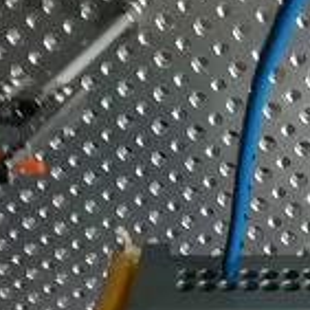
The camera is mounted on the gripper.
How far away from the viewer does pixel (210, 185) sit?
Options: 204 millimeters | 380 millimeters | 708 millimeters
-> 380 millimeters
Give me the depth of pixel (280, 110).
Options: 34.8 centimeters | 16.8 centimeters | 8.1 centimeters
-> 34.8 centimeters
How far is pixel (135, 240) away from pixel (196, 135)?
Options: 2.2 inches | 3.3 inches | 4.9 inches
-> 3.3 inches
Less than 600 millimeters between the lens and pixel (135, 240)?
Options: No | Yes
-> Yes
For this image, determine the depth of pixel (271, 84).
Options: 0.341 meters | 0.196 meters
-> 0.341 meters
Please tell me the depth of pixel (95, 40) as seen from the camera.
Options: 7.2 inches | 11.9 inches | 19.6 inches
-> 11.9 inches
